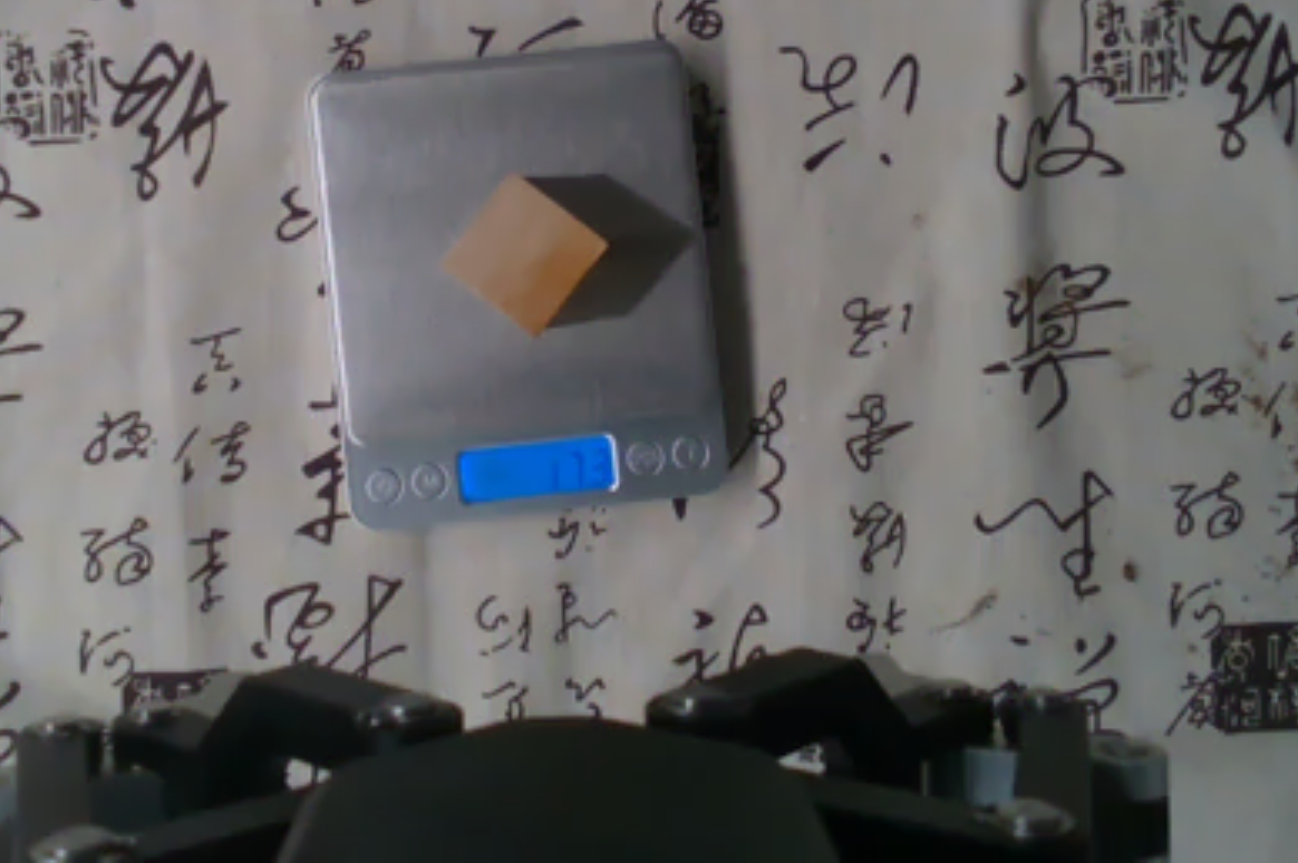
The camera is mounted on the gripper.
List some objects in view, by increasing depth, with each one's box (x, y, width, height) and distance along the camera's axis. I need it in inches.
wooden cube: [442, 177, 167, 161]; 14.8 in
silver digital scale: [311, 40, 415, 489]; 16.1 in

